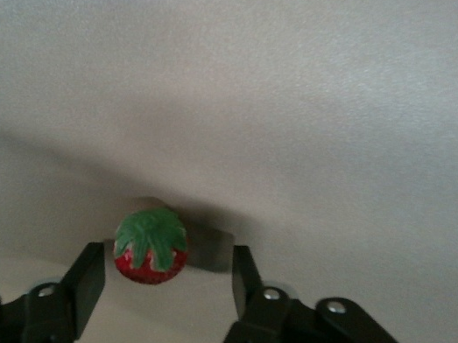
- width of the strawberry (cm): 2.9
